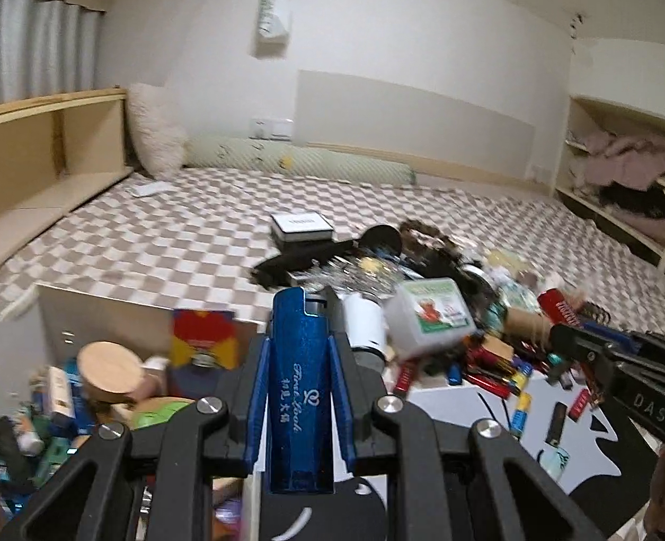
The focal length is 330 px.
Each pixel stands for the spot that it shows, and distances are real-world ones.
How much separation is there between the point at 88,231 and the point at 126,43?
0.972m

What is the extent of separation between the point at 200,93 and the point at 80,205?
2.305 ft

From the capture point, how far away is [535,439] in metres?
0.316

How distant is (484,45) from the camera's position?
3.551 ft

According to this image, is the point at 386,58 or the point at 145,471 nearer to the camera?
the point at 145,471

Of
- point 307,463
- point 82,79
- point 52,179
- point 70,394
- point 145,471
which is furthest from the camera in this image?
point 82,79

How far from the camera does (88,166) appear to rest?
831 mm

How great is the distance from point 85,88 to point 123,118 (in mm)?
405

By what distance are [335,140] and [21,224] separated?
1141mm

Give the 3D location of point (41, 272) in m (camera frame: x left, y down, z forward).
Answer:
(0.512, 0.008, 0.407)

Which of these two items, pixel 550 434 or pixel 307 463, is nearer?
pixel 307 463

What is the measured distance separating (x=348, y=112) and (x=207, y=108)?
1.860 feet

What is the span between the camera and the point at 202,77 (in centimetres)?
104.8

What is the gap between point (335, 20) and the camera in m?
0.998

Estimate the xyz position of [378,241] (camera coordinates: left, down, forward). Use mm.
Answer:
(-90, -56, 637)

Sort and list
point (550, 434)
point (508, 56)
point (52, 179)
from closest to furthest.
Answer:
point (550, 434) → point (52, 179) → point (508, 56)

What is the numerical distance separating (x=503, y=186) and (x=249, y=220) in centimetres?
125.3

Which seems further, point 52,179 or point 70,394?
point 52,179

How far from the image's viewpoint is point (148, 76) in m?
0.998

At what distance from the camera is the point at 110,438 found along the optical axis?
5.7 centimetres

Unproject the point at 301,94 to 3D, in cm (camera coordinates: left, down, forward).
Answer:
(10.7, -68.8, 114.4)

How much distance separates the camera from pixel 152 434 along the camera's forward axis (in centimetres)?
6.8

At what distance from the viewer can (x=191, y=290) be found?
506mm
